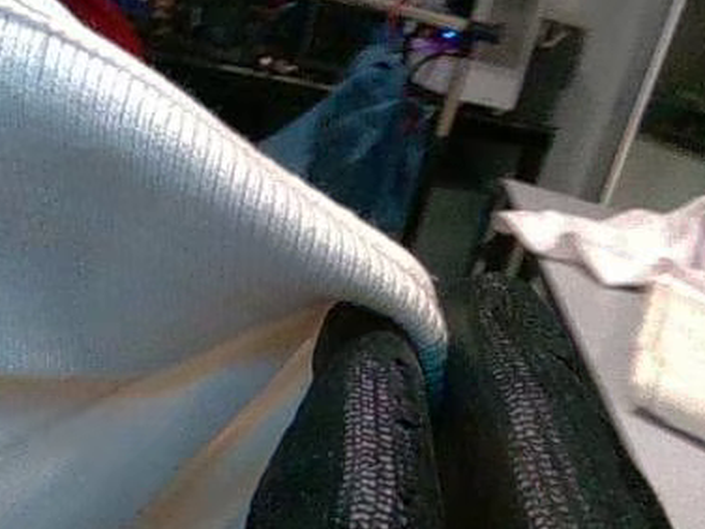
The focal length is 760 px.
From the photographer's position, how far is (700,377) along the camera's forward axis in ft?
1.61

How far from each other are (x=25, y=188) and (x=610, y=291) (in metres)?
0.63

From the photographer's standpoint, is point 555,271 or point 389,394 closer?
point 389,394

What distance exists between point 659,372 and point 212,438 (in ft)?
1.42

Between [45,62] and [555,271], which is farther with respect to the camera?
[555,271]

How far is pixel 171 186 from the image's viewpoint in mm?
76

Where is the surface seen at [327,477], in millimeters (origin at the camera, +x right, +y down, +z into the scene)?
(-2, 17, 62)

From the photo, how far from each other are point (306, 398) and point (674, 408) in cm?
39.3

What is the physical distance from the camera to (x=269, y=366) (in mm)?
91

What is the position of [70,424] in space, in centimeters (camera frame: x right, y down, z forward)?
(-4.1, 2.3, 10.9)

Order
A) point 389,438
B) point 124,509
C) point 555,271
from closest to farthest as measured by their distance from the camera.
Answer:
point 389,438 < point 124,509 < point 555,271

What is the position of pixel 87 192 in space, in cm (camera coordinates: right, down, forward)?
(-2.8, -0.8, 7.9)

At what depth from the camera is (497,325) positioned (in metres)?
0.08

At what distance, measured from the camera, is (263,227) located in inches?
3.06

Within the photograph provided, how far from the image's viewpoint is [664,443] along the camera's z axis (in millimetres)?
412

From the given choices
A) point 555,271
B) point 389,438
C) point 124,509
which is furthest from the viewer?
point 555,271

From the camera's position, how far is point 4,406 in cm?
11.8

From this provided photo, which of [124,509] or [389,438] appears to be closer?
[389,438]

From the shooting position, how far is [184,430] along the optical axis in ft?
0.31

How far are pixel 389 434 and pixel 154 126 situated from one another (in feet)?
0.12

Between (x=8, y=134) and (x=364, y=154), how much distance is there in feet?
2.86

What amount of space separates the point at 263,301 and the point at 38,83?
0.107 feet

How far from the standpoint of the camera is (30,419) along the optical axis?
0.12m
